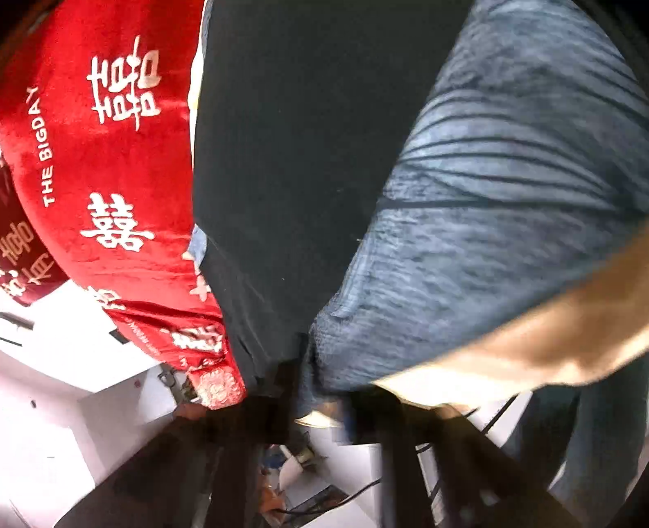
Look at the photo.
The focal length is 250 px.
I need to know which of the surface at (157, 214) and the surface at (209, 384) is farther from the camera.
surface at (209, 384)
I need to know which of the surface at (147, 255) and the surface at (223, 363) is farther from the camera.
surface at (223, 363)
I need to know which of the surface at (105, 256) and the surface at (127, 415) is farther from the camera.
surface at (127, 415)
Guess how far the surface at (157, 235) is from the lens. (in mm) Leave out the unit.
510
